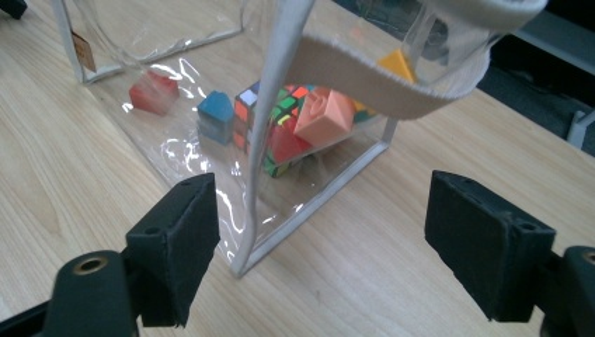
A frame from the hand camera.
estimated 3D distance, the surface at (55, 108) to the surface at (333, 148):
0.256 metres
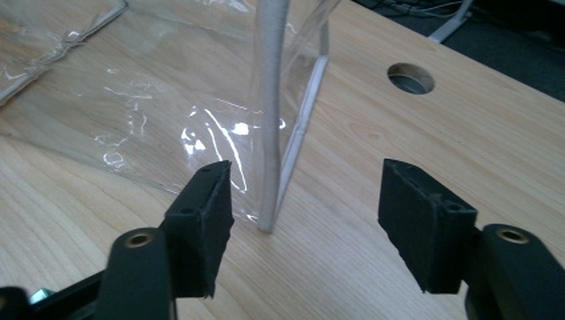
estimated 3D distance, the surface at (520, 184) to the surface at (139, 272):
0.283 metres
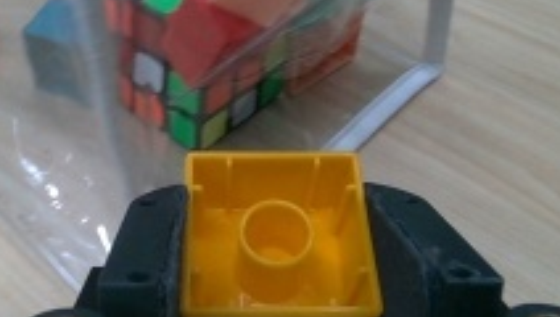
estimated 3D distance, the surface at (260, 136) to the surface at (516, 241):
0.108 metres
